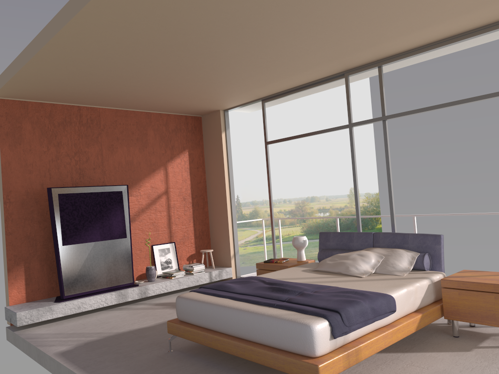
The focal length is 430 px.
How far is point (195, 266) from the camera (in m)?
7.526
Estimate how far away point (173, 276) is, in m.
7.279
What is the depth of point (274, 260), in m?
6.143
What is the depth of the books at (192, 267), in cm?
753.3
